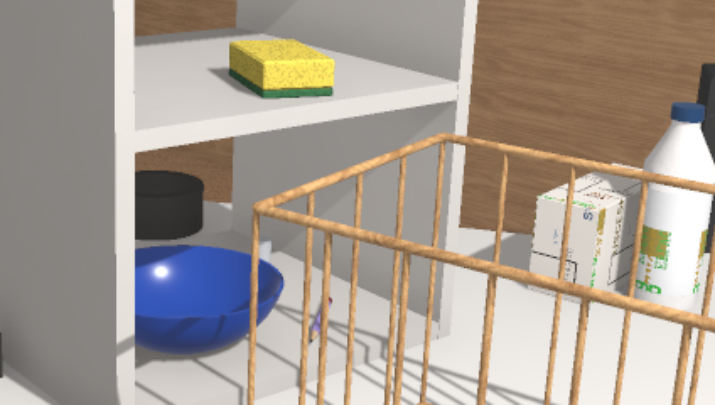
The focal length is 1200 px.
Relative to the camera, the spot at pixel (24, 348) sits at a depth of 94.2 centimetres.
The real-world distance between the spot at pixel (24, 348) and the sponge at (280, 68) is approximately 30.1 centimetres.
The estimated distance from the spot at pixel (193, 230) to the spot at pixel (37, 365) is 38.8 centimetres.
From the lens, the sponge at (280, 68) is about 90.3 centimetres away.
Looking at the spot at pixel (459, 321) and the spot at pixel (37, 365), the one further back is the spot at pixel (459, 321).
